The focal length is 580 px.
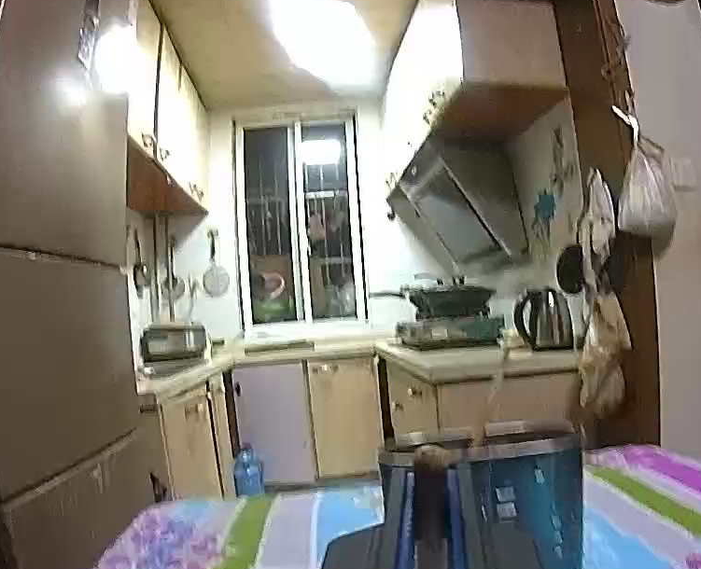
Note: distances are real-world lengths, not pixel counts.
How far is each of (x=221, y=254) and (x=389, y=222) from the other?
1.061 m

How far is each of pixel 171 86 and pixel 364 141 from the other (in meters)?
1.474

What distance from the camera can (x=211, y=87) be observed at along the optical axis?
3.137 m

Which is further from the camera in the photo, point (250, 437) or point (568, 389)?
point (250, 437)

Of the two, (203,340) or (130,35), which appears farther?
(203,340)

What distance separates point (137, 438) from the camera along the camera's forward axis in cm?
113.1

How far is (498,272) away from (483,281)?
187 mm

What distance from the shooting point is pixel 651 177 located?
1.350 meters

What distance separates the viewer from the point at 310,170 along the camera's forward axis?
3.667 meters

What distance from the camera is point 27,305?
2.546ft

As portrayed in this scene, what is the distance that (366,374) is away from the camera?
3.008 meters

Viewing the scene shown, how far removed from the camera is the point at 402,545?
0.092m

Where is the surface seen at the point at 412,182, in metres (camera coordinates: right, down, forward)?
(0.298, -0.511, 2.817)

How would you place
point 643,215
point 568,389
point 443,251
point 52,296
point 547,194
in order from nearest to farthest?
point 52,296 < point 643,215 < point 568,389 < point 547,194 < point 443,251

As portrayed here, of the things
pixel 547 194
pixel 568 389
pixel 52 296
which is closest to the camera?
pixel 52 296

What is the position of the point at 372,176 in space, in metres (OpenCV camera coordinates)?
(0.133, -0.691, 3.637)

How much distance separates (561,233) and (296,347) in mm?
1700

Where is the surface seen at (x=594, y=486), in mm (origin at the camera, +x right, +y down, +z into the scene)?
(305, 253, 644)

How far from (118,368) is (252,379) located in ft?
6.423

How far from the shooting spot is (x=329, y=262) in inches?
144.19

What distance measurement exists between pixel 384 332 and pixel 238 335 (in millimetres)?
894

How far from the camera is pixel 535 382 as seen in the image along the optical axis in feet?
5.322

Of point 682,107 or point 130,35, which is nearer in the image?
point 130,35
